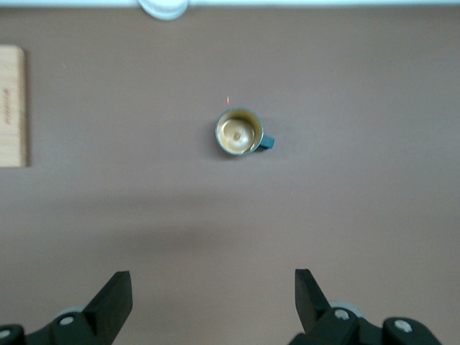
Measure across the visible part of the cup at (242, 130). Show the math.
True size ≈ 9.3 cm
Endpoints: (216, 137), (262, 125)
Apparent size = √((262 − 216)² + (137 − 125)²) = 48 px
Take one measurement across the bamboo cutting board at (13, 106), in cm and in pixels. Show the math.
True size ≈ 23.7 cm
Endpoints: (13, 46), (13, 166)
Apparent size = 166 − 46 = 120 px
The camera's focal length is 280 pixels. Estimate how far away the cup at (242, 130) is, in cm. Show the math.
Depth = focal length × true size / apparent size = 280 × 9.3 / 48 = 54.2 cm
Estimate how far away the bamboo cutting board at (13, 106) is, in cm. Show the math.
Depth = focal length × true size / apparent size = 280 × 23.7 / 120 = 55.3 cm
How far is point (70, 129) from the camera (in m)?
0.567
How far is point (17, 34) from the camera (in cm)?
56.1
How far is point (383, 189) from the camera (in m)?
0.582
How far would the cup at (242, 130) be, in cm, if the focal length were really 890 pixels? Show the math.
Depth = focal length × true size / apparent size = 890 × 9.3 / 48 = 172.4 cm
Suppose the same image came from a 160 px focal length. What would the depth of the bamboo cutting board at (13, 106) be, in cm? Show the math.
Depth = focal length × true size / apparent size = 160 × 23.7 / 120 = 31.6 cm
